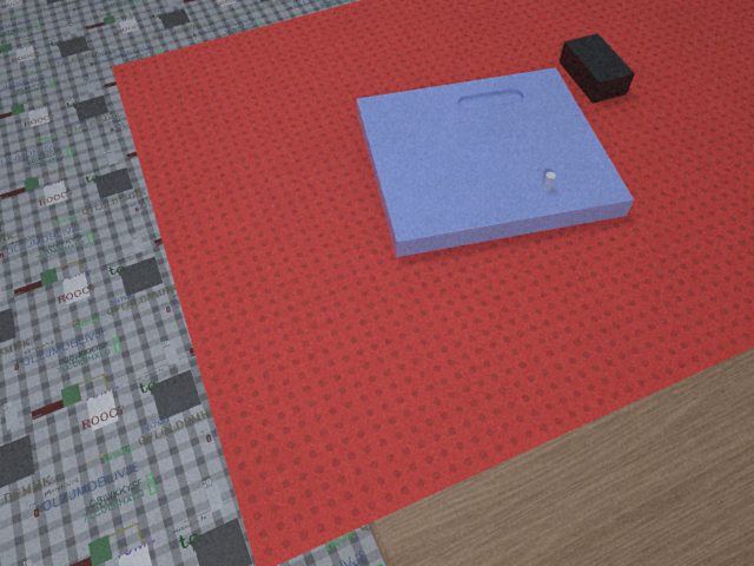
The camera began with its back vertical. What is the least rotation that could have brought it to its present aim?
56 deg

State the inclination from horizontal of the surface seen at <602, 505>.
0 deg

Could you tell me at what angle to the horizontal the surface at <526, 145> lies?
0 deg

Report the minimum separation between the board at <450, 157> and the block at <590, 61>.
1.8 centimeters

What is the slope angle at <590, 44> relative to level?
0 deg

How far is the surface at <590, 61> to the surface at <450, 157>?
14.3 centimeters

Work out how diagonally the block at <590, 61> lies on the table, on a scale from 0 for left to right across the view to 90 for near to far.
72 deg

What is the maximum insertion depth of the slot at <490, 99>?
0.3 centimeters

